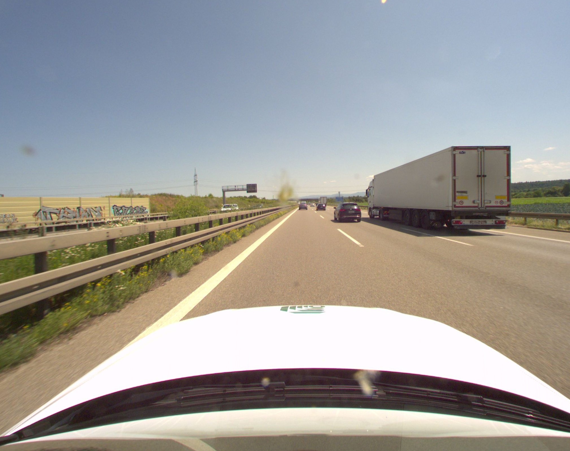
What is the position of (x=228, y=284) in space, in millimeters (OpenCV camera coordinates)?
(-1083, 1107, 5514)

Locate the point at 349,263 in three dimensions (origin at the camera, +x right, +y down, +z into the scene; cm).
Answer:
(166, 95, 701)

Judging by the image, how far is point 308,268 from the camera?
260 inches

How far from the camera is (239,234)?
11415mm

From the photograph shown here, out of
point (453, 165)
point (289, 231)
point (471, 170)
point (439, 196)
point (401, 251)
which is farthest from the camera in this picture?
point (289, 231)

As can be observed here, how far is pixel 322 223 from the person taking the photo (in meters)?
21.7

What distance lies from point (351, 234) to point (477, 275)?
807 cm

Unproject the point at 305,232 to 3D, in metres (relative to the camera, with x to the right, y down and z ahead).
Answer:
(1.17, 0.34, 15.06)

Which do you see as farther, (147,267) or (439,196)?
(439,196)

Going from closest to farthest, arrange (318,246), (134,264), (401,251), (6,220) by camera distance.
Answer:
(134,264) < (401,251) < (318,246) < (6,220)

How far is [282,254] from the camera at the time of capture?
856 centimetres

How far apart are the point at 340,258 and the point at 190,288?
163 inches

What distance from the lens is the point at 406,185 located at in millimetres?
17225

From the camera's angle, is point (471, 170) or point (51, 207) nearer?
point (471, 170)

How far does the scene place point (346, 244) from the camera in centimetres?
1023

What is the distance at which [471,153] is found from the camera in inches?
419

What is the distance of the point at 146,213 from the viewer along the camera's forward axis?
49.7m

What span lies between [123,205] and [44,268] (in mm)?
44811

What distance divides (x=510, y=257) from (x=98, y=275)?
9410mm

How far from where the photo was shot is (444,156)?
40.9 feet

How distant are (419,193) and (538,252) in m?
7.89

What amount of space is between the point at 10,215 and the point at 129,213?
17.8 meters

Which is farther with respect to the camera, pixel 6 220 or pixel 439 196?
pixel 6 220
